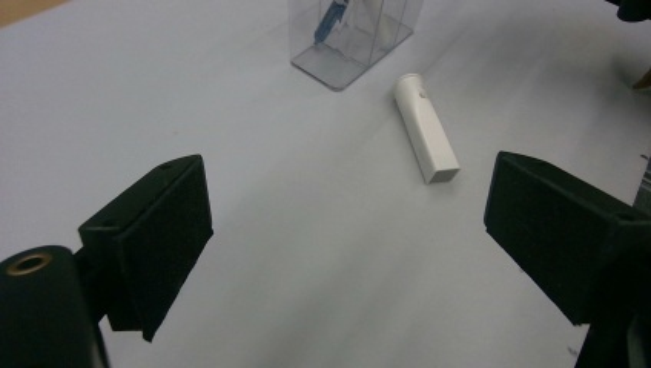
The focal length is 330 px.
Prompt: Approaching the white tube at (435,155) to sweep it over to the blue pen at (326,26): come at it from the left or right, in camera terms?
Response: right

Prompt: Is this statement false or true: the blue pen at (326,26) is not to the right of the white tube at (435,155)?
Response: true

